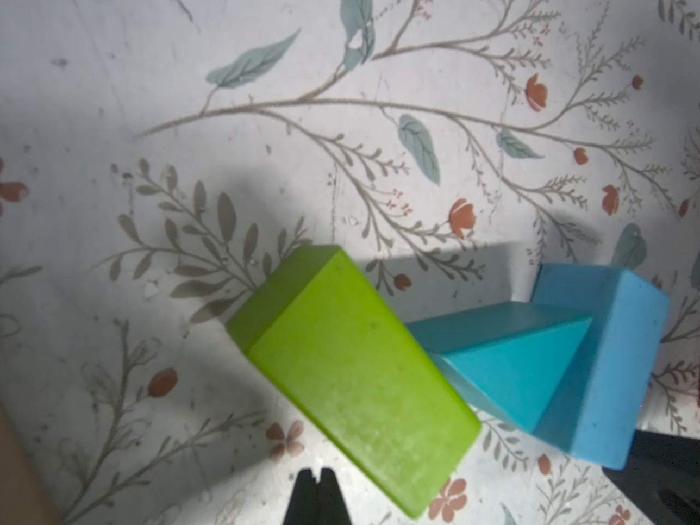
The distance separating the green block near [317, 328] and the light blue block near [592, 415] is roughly 89mm.
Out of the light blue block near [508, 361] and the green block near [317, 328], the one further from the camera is the light blue block.
